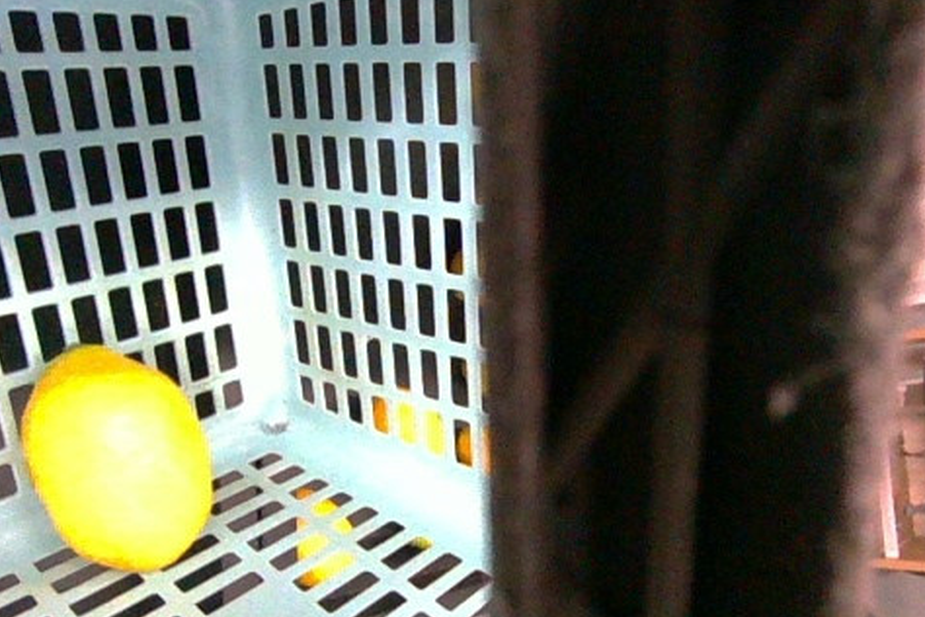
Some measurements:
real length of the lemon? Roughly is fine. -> 0.09 metres
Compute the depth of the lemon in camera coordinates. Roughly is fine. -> 0.28 metres
